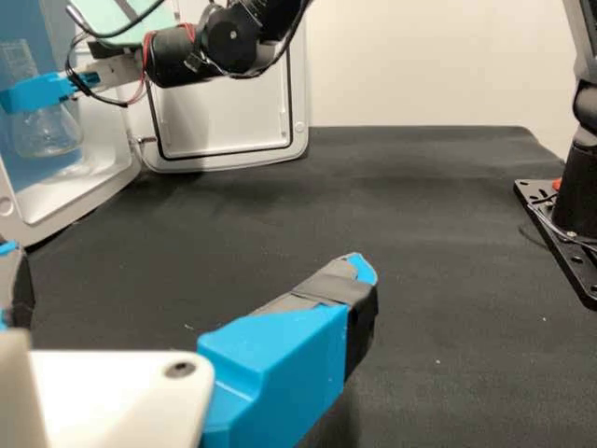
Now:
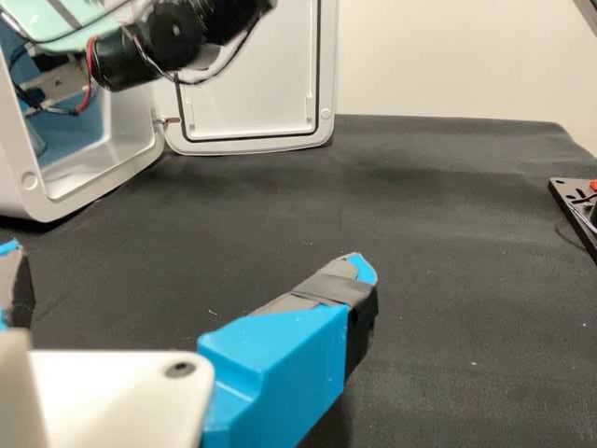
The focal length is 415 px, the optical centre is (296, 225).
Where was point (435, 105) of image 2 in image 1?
[405, 115]
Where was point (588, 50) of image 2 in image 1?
[546, 56]
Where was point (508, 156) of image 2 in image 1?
[476, 160]
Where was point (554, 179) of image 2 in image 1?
[518, 181]
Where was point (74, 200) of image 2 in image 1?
[51, 223]
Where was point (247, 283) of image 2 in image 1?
[226, 296]
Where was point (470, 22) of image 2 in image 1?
[434, 34]
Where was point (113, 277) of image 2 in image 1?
[92, 298]
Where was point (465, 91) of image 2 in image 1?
[434, 100]
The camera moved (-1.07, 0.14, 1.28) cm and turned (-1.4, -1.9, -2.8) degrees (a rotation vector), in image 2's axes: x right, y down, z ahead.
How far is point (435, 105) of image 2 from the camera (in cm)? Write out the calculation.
In image 1: (405, 115)
Lens distortion: small
With the camera's turn undone = (405, 115) rotated by (1.4, 1.9, 2.8) degrees = (426, 109)
Disparity in x = 426 − 435 = -9 px, too small to triangulate
Depth by eye ≈ 79.9 cm
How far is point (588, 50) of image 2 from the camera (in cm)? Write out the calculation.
In image 1: (546, 56)
Lens distortion: too large to triangulate
Depth by eye ≈ 72.4 cm
